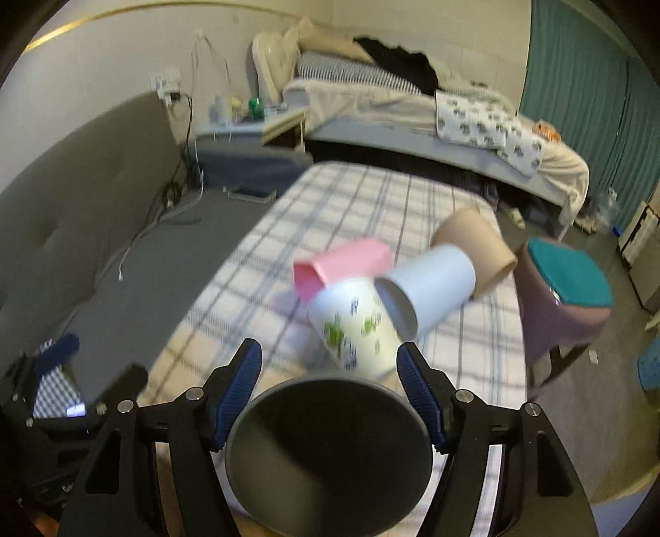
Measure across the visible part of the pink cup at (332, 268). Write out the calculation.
Physical size ≈ 10.8 cm
Edge pixels: (294, 284), (389, 247)
Size in pixels = sqrt((389 - 294)^2 + (284 - 247)^2) = 102 px
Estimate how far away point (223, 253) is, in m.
0.623
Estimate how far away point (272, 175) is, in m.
0.767
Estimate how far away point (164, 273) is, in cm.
57.0
